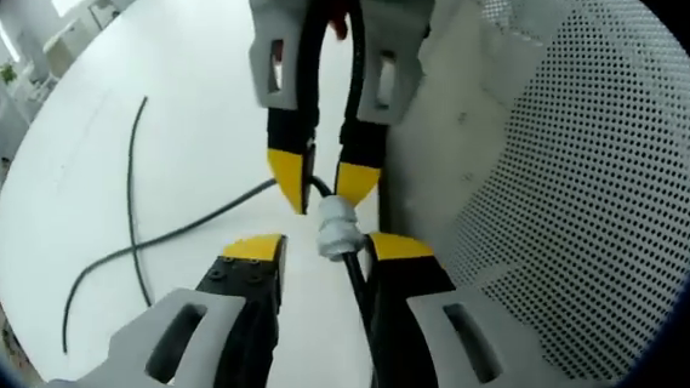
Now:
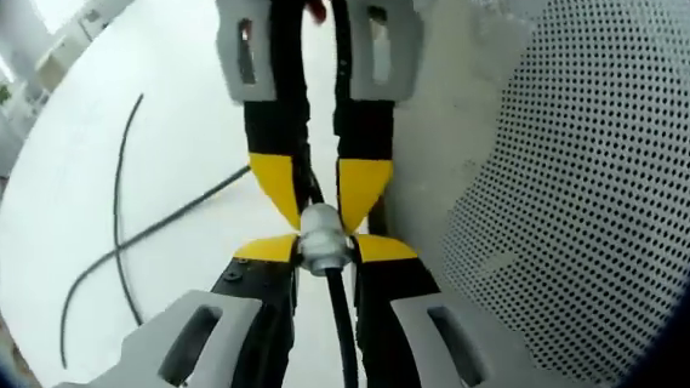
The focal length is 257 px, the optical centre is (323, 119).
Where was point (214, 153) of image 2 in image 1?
[230, 155]
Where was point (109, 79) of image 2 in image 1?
[121, 70]
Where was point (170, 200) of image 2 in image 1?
[184, 198]
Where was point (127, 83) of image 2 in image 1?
[138, 76]
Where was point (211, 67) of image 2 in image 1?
[228, 69]
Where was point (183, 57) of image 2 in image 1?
[199, 56]
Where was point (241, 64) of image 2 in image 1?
moved
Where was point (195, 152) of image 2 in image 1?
[212, 152]
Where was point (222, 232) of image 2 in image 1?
[237, 232]
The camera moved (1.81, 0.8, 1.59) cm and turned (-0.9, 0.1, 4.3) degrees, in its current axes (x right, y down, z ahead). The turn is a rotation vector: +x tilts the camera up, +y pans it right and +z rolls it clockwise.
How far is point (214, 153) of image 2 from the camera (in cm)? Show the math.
Same point in image 1: (230, 155)
Lens distortion: too large to triangulate
Depth ~ 27.3 cm
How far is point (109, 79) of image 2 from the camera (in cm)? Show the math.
Same point in image 1: (121, 70)
Lens distortion: too large to triangulate
Depth ~ 46.9 cm
